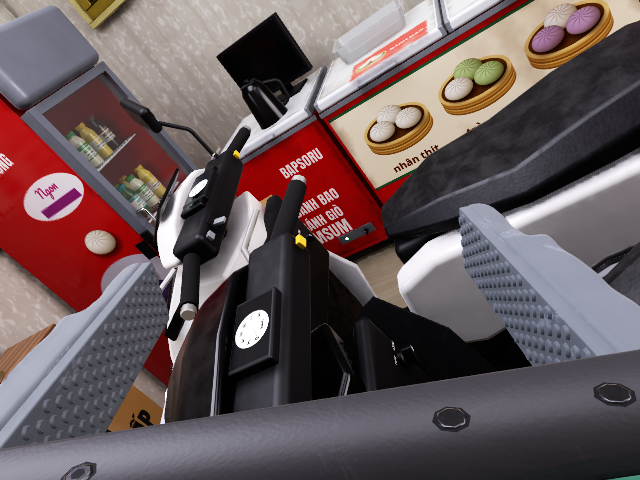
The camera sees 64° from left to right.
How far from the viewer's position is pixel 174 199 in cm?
113.3

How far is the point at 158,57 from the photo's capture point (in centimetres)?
272.7

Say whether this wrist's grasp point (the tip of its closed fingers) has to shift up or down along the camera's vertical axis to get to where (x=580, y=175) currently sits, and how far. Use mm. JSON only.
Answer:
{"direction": "up", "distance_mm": 126}

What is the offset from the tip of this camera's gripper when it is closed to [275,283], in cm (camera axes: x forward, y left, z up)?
(50.9, 5.7, -5.0)

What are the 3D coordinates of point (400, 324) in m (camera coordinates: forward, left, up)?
(0.960, -0.152, -0.160)

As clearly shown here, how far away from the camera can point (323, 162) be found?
2248mm

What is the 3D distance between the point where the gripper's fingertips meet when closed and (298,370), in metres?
0.447

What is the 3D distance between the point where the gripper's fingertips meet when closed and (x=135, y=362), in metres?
0.067

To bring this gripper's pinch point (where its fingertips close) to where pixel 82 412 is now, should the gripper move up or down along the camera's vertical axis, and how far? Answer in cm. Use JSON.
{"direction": "down", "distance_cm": 3.3}

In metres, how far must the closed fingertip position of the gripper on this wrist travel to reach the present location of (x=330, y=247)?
2.344

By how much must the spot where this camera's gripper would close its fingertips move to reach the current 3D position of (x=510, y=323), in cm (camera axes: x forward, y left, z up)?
(-4.8, -5.6, -1.4)

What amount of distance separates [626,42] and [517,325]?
3.395 ft

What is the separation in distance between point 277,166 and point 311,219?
0.315 meters

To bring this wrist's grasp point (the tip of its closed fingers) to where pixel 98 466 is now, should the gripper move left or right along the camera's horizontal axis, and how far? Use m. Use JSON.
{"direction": "left", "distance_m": 0.026}

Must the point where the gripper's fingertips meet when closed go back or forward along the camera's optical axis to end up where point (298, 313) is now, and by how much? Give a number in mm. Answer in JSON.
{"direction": "forward", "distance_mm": 485}

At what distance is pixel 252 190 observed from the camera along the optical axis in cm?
239.2

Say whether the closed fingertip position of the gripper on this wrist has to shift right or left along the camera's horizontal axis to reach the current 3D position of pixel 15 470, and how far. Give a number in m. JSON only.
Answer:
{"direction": "left", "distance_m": 0.039}

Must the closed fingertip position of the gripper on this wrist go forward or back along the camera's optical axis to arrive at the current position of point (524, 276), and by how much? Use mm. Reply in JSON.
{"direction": "back", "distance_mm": 63}

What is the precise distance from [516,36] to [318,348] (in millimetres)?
1525

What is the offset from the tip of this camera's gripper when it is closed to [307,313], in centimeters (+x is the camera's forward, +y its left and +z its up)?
(50.6, 1.3, -9.1)
